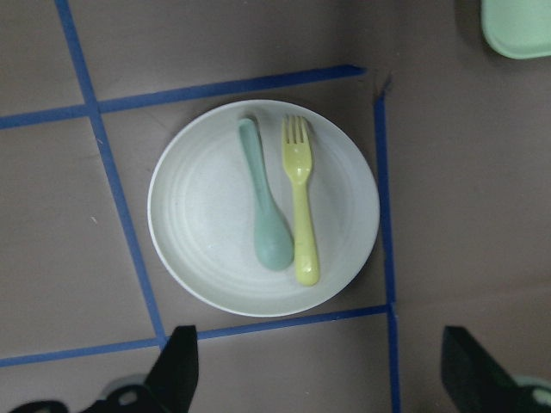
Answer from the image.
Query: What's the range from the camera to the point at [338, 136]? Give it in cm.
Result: 35.0
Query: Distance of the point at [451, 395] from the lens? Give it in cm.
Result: 13.8
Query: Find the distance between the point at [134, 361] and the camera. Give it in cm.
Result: 42.2
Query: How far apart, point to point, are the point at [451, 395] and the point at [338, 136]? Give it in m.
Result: 0.248
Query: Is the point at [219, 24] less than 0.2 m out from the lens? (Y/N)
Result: N
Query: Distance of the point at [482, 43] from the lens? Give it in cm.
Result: 33.6
